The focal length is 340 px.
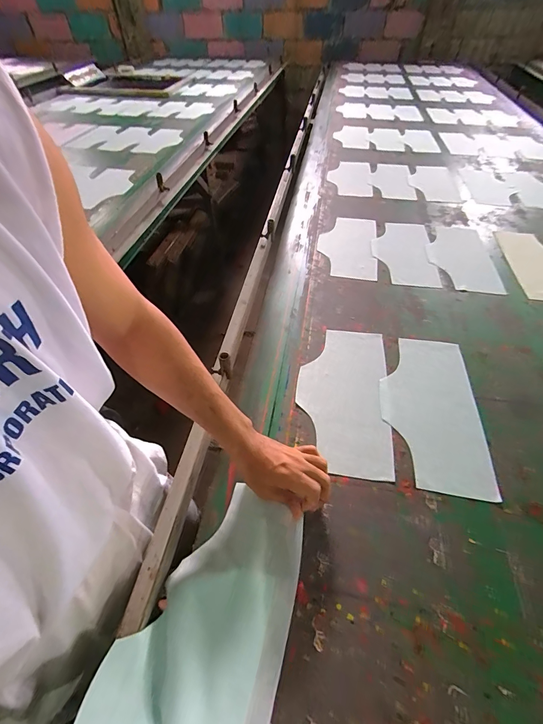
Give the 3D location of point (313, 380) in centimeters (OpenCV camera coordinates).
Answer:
(8.1, 3.6, 64.8)

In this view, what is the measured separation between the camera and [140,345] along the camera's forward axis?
0.432 metres

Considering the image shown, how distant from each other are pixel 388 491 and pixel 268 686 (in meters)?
0.278

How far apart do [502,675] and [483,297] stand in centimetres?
69.6

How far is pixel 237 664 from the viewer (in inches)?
14.64

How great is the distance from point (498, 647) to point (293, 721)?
245 mm

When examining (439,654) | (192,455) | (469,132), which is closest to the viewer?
(439,654)

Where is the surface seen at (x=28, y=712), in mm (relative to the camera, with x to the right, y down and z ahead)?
(-266, 383, 368)

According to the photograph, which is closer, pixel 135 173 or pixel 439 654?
pixel 439 654

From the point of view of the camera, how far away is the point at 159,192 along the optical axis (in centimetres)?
113.0

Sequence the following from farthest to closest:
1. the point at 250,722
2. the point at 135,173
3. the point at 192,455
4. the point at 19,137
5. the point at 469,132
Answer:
the point at 469,132, the point at 135,173, the point at 192,455, the point at 250,722, the point at 19,137

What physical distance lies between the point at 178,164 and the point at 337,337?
3.477ft

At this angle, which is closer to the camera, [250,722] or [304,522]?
[250,722]

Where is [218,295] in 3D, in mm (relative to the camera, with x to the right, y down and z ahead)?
(-342, -428, 2179)

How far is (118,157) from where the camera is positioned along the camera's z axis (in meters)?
1.327

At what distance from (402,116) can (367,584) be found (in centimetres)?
203.3

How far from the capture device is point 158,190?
112.6 centimetres

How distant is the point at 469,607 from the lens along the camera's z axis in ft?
1.349

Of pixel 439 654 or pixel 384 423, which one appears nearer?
pixel 439 654

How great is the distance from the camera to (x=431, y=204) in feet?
3.597

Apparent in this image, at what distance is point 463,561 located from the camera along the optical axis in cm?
44.3

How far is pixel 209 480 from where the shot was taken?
30.58 inches

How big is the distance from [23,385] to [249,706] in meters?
0.395
